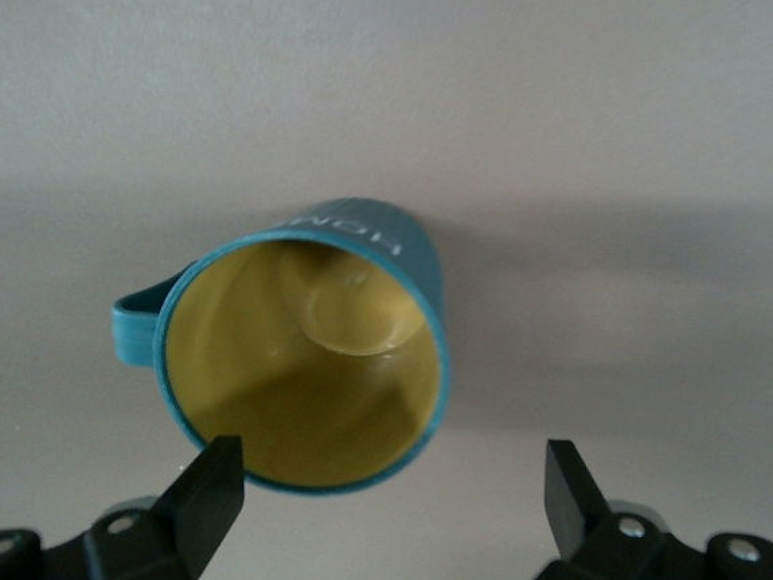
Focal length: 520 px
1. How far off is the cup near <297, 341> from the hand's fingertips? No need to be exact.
roughly 4 inches
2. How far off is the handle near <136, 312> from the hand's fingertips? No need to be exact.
roughly 4 inches
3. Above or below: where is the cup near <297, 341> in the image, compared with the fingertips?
above
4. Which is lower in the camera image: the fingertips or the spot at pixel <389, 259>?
the fingertips
